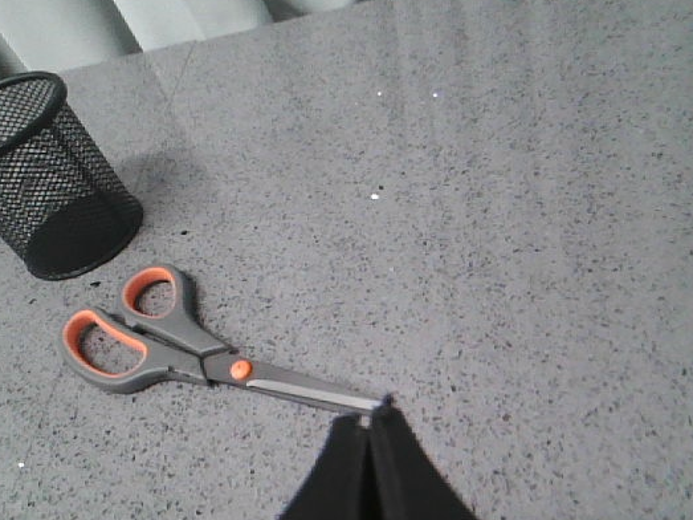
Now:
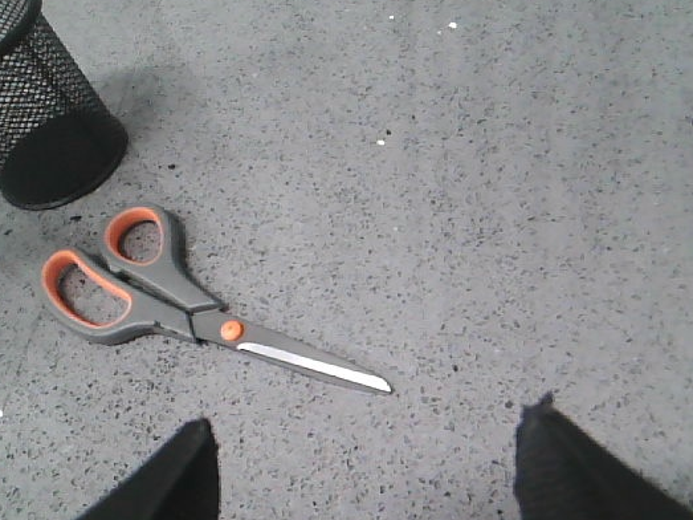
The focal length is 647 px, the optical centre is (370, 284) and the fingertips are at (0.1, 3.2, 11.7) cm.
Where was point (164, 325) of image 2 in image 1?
[178, 370]
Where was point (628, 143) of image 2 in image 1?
[600, 179]
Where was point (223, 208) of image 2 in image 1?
[231, 265]
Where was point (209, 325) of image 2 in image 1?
[220, 367]
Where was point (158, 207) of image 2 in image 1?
[171, 266]
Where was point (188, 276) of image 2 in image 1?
[200, 325]
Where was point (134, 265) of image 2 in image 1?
[149, 319]
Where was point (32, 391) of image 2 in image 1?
[53, 442]
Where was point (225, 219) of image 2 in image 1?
[234, 274]
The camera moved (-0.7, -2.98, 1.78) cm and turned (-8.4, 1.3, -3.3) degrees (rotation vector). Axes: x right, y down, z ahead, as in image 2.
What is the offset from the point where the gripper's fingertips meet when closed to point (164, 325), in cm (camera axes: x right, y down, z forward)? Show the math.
Match in image 1: (178, 370)
Lens distortion: small
Corrected for the turn = (178, 370) rotated by (8.4, -1.3, 3.3) degrees = (161, 263)
Parallax in y = 263 - 325 = -62 px
Pixels from centre = 263 - 284 = -21 px
Depth = (focal length × move down - pixels from centre × move ahead) / parallax = (647 × (-2.98) - (-21) × 1.78) / (-62) = (-1928.06 - (-37.38)) / (-62) = -1890.68 / (-62) = 30.5 cm
Right of the camera = (x - centre x) × depth / focal length = (164 - 370) × 30.5 / 647 = -9.7 cm
Down from the camera = (y - centre y) × depth / focal length = (325 - 284) × 30.5 / 647 = 1.9 cm
From the fingertips = (right, down, depth) - fingertips = (-9.7, 1.9, 30.5) - (0.1, 3.2, 11.7) = (-9.8, -1.3, 18.8) cm
Would the fingertips close on that exact spot? no
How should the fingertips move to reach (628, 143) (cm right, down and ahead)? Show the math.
Match in image 1: (600, 179)
Lens distortion: small
Corrected for the turn = (600, 179) rotated by (8.4, -1.3, 3.3) degrees = (600, 93)
Parallax in y = 93 - 143 = -50 px
Pixels from centre = 93 - 284 = -191 px
Depth = (focal length × move down - pixels from centre × move ahead) / parallax = (647 × (-2.98) - (-191) × 1.78) / (-50) = (-1928.06 - (-339.98)) / (-50) = -1588.08 / (-50) = 31.8 cm
Right of the camera ≈ 12.6 cm
Down from the camera ≈ -6.8 cm
From the fingertips = (right, down, depth) - fingertips = (12.6, -6.8, 31.8) - (0.1, 3.2, 11.7) = (12.5, -10.0, 20.1) cm
Would the fingertips close on that exact spot? no
